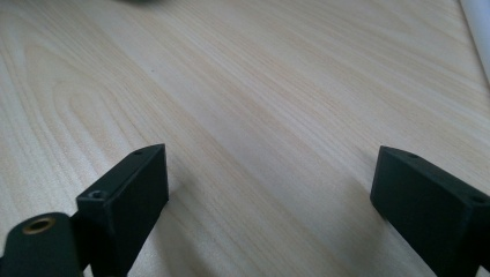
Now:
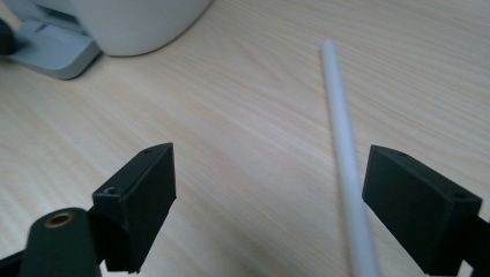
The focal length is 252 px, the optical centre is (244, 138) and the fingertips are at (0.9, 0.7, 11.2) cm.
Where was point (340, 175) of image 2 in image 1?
out of view
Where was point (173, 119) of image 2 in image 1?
[271, 55]
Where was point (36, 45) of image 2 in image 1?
out of view
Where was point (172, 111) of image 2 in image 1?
[269, 46]
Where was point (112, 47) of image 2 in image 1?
out of view
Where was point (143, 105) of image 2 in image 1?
[232, 36]
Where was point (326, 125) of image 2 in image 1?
[477, 80]
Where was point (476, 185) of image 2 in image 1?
out of view
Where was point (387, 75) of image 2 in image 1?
out of view
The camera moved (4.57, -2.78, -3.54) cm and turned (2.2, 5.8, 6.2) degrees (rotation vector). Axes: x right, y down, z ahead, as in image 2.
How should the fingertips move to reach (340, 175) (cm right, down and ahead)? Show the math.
In image 1: out of view, so can't triangulate
Depth by eye ≈ 15.9 cm
Right of the camera = (x - centre x) · depth / focal length = (340 - 244) · 15.9 / 252 = 6.1 cm
Down from the camera = (y - centre y) · depth / focal length = (175 - 138) · 15.9 / 252 = 2.3 cm
Offset = (right, down, depth) - fingertips = (6.1, 2.3, 15.9) - (0.9, 0.7, 11.2) = (5.2, 1.6, 4.7) cm
Between the fingers? no
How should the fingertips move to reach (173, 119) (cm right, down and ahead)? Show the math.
In image 1: (271, 55)
Lens distortion: small
Corrected for the turn = (271, 55) rotated by (-2.2, -5.8, -6.2) degrees = (237, 65)
Disparity in x = 237 - 173 = 64 px
Pixels from centre = 237 - 244 = -7 px
Depth = (focal length · move right - pixels from centre · move ahead) / disparity = (252 · 4.57 - (-7) · (-3.54)) / 64 = (1151.64 - 24.78) / 64 = 1126.86 / 64 = 17.6 cm
Right of the camera = (x - centre x) · depth / focal length = (173 - 244) · 17.6 / 252 = -5.0 cm
Down from the camera = (y - centre y) · depth / focal length = (119 - 138) · 17.6 / 252 = -1.3 cm
Offset = (right, down, depth) - fingertips = (-5.0, -1.3, 17.6) - (0.9, 0.7, 11.2) = (-5.9, -2.0, 6.4) cm
Between the fingers? no
